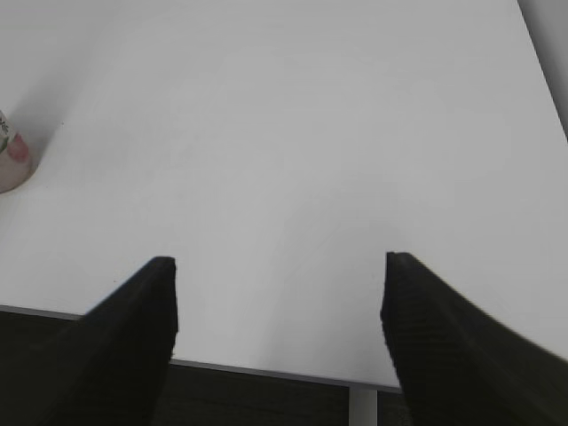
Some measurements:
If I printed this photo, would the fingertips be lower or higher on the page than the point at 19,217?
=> The fingertips are lower in the photo.
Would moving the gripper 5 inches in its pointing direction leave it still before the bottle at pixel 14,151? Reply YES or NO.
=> YES
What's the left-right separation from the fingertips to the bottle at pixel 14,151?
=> It's 9.0 inches left.
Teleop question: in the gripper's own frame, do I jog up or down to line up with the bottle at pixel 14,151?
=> Shift down.
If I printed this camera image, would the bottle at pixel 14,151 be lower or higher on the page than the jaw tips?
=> In the camera image, the bottle at pixel 14,151 appears higher than the jaw tips.
